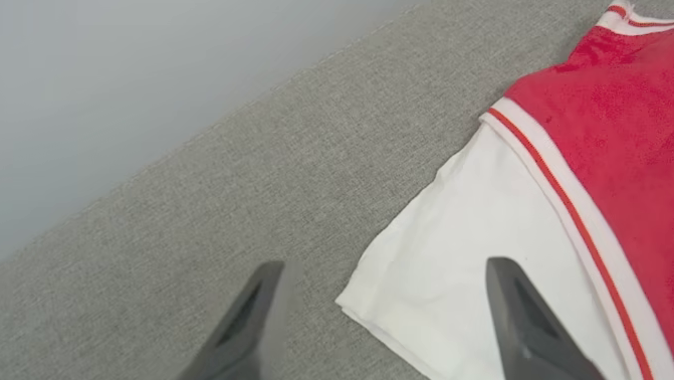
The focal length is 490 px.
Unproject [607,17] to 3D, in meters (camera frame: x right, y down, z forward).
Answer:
(0.168, -0.108, 0.289)

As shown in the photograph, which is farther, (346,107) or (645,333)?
(346,107)

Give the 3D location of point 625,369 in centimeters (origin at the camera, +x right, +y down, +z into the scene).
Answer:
(13.0, 8.2, 20.8)

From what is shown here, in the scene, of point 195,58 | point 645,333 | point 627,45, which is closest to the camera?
point 645,333

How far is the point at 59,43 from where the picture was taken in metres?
0.362

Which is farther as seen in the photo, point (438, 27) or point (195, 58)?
point (195, 58)

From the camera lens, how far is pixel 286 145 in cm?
30.1

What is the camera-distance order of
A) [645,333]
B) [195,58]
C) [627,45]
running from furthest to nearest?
[195,58], [627,45], [645,333]

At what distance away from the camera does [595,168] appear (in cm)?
24.1

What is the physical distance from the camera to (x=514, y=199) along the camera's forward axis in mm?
246

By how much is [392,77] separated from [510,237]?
124 mm

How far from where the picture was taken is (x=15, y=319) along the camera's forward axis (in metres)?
0.297

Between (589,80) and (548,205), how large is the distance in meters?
0.080

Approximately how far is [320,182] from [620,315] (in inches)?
6.61

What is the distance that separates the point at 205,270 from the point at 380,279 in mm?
97

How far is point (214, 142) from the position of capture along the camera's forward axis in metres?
0.315

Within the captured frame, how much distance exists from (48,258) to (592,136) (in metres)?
0.317

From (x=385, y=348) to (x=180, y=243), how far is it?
5.13 inches

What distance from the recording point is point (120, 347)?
0.895 ft

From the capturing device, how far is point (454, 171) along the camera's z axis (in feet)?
0.869

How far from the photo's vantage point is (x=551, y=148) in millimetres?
248

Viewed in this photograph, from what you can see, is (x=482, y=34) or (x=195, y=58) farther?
(x=195, y=58)

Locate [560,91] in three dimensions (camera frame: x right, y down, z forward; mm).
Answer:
(124, -55, 262)
